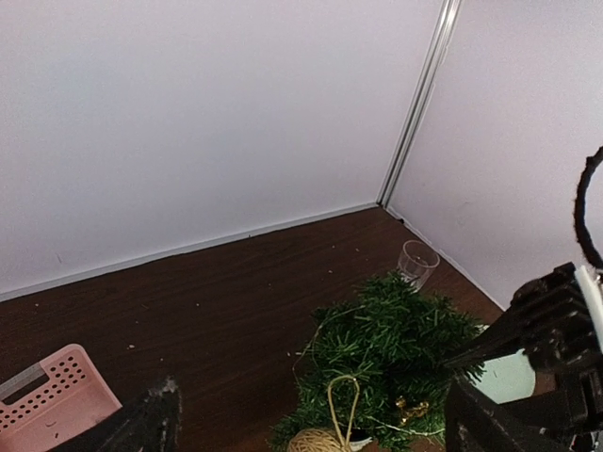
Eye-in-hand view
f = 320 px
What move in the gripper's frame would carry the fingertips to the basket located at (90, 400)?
30.7 centimeters to the left, 25.8 centimeters down, 13.8 centimeters forward.
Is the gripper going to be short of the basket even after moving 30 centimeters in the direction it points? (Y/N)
N.
